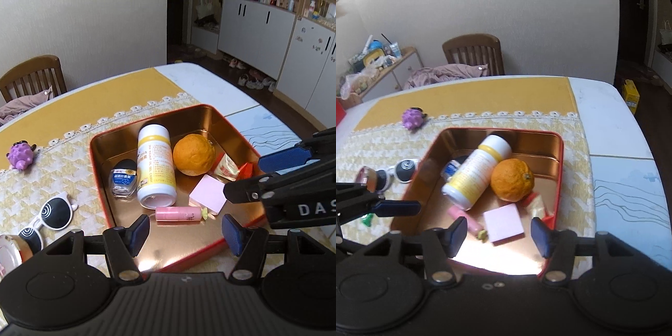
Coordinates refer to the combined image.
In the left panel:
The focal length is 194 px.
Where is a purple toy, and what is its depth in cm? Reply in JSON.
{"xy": [20, 155], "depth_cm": 23.6}
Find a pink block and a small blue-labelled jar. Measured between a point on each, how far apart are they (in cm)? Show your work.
Pink block: at (208, 198), depth ≈ 23.3 cm
Small blue-labelled jar: at (123, 179), depth ≈ 23.5 cm
Gap across the image ≈ 10.8 cm
Depth gap = 23.5 − 23.3 = 0.2 cm
Distance = √(gap across the image² + depth gap²) = √(10.8² + 0.2²) = 10.8 cm
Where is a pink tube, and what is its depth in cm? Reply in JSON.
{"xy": [179, 214], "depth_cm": 21.4}
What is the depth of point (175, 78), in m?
0.449
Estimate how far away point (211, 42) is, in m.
2.241
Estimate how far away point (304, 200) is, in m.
0.077
